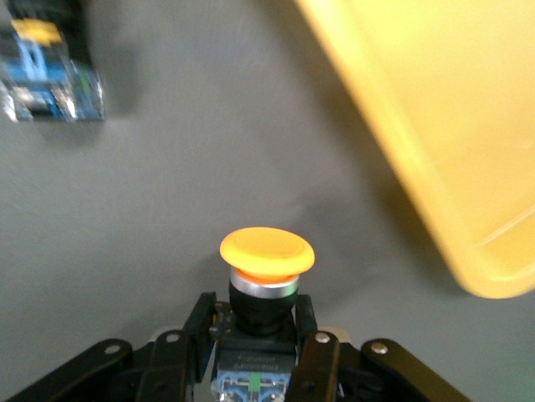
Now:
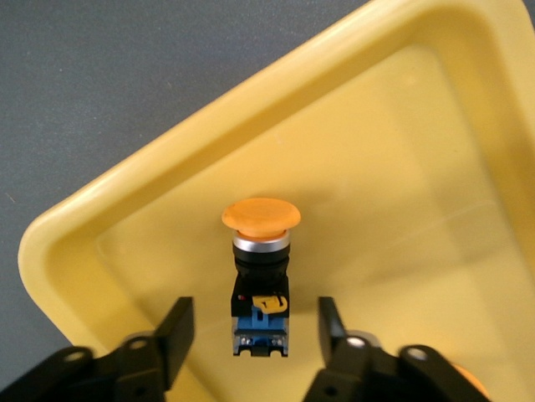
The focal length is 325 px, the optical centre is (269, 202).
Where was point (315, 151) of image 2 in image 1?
out of view
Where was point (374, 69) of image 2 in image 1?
out of view
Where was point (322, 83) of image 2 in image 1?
out of view
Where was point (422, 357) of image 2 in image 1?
on the gripper
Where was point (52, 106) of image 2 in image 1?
out of view
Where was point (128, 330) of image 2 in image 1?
out of view
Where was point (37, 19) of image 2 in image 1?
out of view
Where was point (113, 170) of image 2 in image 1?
out of view
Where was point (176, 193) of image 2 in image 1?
out of view
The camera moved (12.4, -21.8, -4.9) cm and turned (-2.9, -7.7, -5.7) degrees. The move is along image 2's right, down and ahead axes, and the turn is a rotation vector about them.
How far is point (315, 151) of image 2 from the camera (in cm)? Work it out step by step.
Match in image 1: out of view, so can't triangulate
Depth by eye ≈ 17.3 cm
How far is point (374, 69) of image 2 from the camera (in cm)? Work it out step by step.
Match in image 1: out of view, so can't triangulate
Depth by eye ≈ 16.0 cm
